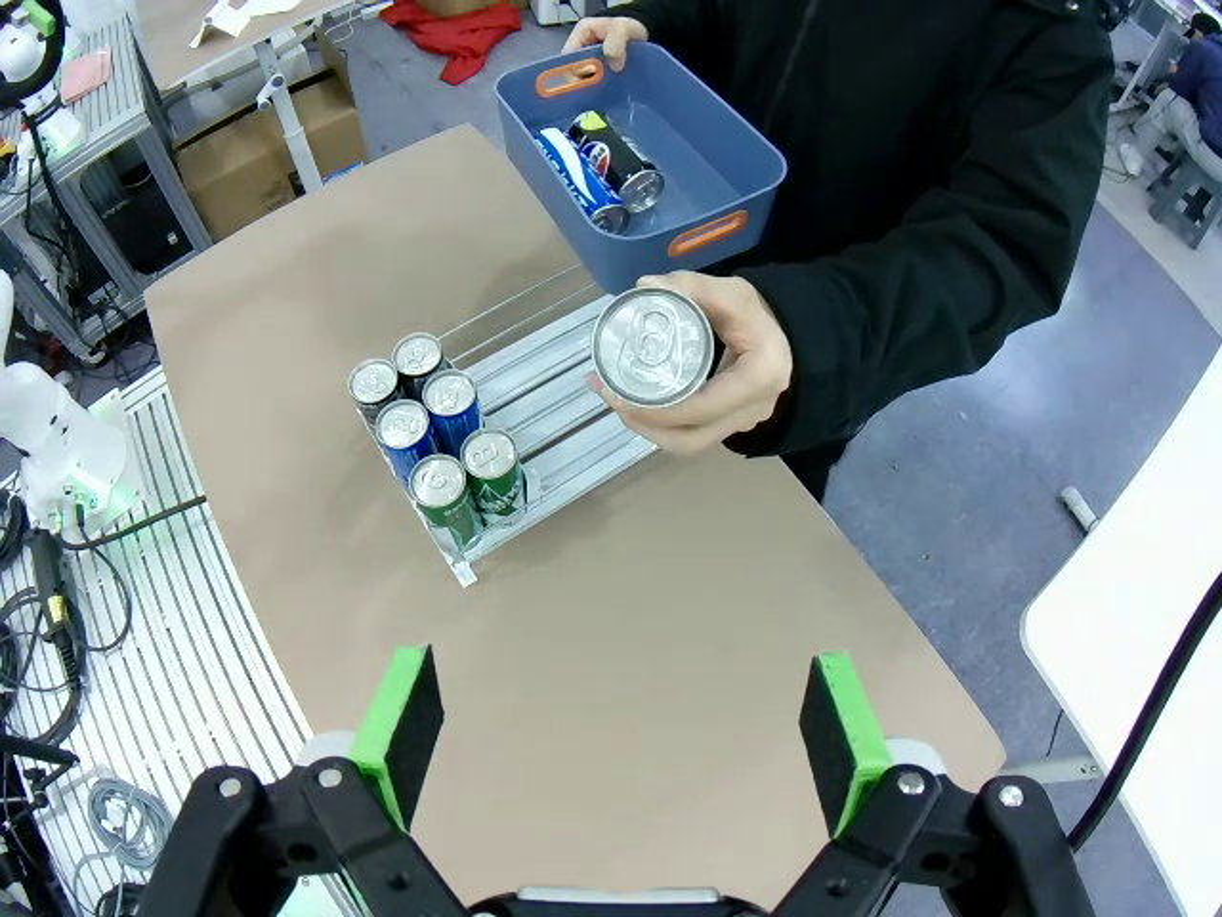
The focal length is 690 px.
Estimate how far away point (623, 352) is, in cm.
36.2
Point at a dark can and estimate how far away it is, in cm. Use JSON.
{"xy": [608, 151], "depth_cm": 60.2}
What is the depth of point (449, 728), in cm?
64.3
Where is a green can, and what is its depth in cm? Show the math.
Location: (440, 491)
Opposite edges: (424, 513), (468, 490)
Size in pixels = sqrt((468 - 424)^2 + (513 - 490)^2) = 50 px
Physical size: about 4.5 cm
Distance = focal length * physical size / size in pixels = 690 * 4.5 / 50 = 62.1 cm
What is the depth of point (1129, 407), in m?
1.94
